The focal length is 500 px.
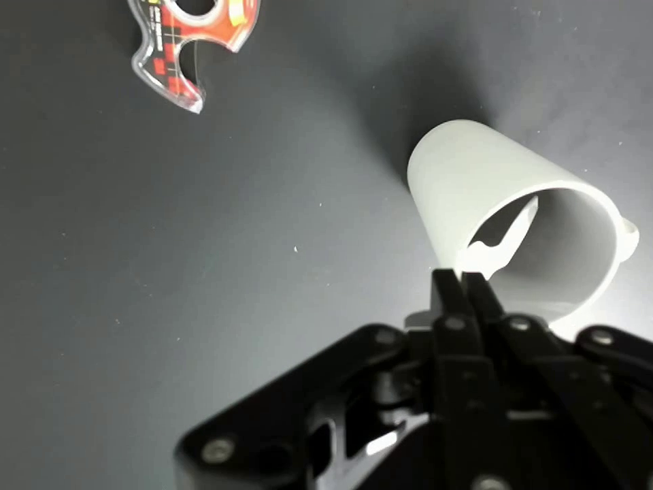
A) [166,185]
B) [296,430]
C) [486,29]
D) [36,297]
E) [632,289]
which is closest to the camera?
[296,430]

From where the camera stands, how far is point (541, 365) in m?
0.099

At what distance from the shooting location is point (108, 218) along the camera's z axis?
1.102 ft

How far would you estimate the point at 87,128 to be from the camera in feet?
1.009

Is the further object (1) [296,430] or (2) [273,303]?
(2) [273,303]

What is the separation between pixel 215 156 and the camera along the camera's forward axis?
320 mm

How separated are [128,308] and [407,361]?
0.300 meters

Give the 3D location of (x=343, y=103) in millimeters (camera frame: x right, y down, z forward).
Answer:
(11, -88, 309)

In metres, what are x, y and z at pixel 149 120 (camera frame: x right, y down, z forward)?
(-0.104, -0.074, 0.307)

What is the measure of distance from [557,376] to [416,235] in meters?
0.268

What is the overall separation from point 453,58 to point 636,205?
0.190m

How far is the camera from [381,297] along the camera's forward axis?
1.264 feet

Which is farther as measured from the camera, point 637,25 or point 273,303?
point 273,303

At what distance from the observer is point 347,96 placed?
1.010 feet

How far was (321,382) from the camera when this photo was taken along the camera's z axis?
0.103 m

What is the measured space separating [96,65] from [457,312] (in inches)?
10.05

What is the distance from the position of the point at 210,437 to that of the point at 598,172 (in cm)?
34.9

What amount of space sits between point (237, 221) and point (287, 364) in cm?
13.4

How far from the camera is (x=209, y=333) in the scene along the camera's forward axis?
1.275 feet

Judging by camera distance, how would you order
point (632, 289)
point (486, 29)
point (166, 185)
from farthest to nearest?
point (632, 289)
point (166, 185)
point (486, 29)

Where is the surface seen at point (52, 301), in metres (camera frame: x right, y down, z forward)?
(-0.188, 0.039, 0.364)

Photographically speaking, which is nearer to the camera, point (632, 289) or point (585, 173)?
point (585, 173)

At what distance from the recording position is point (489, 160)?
0.242m
